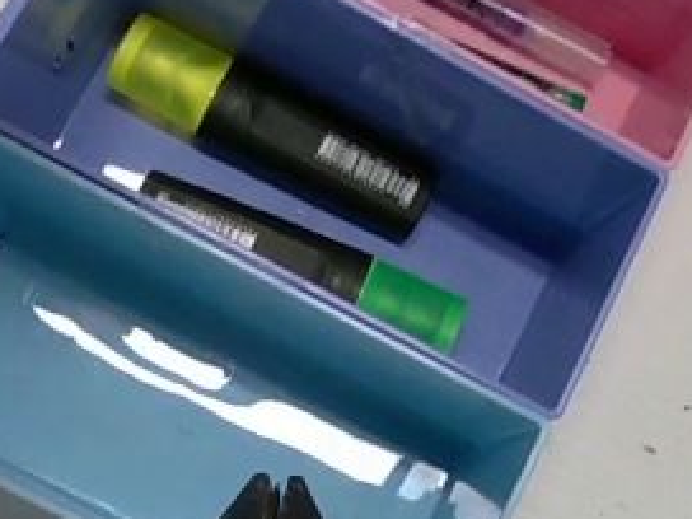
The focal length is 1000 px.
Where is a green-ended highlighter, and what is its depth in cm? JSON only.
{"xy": [377, 286], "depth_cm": 29.8}
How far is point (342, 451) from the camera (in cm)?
30.6
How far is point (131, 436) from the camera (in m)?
0.299
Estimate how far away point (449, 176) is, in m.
0.310
